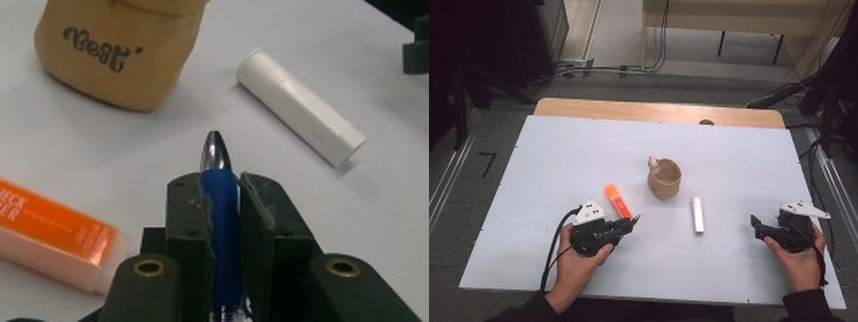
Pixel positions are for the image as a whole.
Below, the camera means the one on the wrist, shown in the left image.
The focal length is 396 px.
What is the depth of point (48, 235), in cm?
13.9
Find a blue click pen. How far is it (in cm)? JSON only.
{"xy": [222, 248], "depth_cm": 9.5}
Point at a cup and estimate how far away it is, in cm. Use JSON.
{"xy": [124, 39], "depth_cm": 18.1}
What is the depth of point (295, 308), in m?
0.080
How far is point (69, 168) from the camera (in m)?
0.181
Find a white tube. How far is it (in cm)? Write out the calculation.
Position in the image: (302, 106)
Opposite edges: (242, 60), (351, 153)
Apparent size = √((351 - 242)² + (153 - 60)²) = 143 px
Actual size ≈ 8.9 cm
Distance = focal length · actual size / apparent size = 396 · 8.9 / 143 = 24.6 cm
